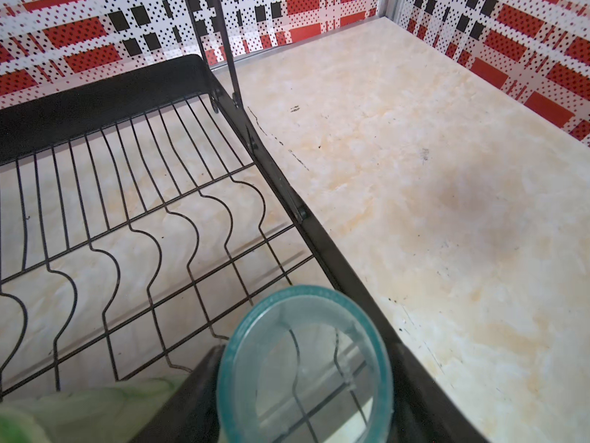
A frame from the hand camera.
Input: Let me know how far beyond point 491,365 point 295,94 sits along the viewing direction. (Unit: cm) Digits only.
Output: 18.0
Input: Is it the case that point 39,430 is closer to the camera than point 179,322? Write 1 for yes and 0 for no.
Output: 1
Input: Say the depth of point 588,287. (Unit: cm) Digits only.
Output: 22.7
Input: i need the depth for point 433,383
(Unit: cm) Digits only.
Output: 7.2
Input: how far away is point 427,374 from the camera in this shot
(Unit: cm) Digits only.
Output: 7.5
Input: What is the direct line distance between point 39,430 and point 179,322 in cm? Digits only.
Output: 14.5
